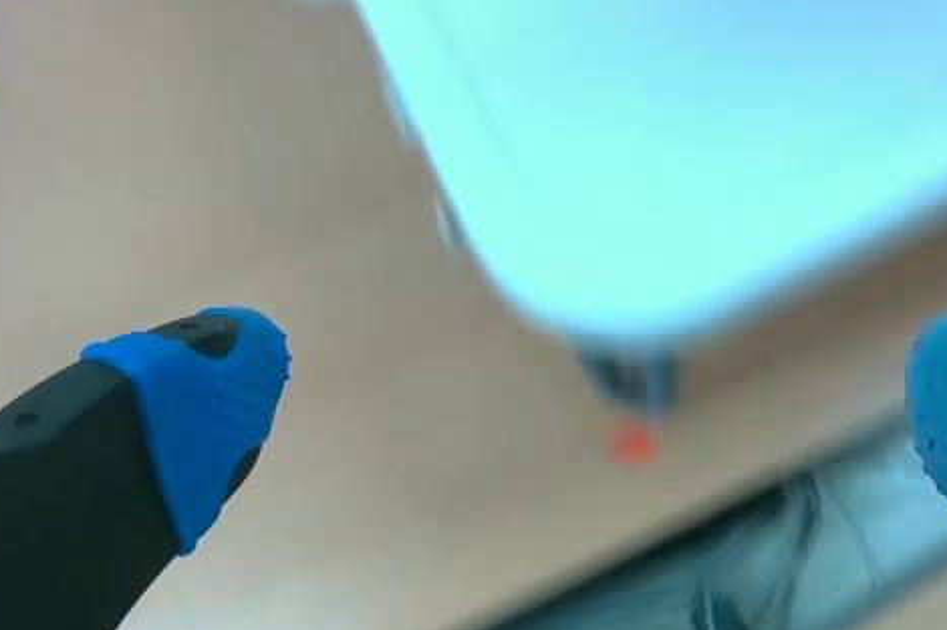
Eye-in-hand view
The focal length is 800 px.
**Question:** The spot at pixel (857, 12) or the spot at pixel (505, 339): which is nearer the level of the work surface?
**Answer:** spot at pixel (505, 339)

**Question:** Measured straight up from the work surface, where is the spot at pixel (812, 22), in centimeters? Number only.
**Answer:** 22.9

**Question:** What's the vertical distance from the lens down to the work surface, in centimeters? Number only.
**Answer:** 45.9

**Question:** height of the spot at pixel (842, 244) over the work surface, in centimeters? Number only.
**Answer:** 22.8

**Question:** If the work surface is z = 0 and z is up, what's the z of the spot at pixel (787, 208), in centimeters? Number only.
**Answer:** 23.0

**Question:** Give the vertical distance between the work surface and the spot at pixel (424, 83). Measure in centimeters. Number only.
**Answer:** 23.3

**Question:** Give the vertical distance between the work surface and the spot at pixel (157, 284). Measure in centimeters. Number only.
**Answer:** 0.0

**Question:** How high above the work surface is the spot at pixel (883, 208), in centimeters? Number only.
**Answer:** 23.0

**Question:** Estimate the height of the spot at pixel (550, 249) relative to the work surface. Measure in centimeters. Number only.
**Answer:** 23.1

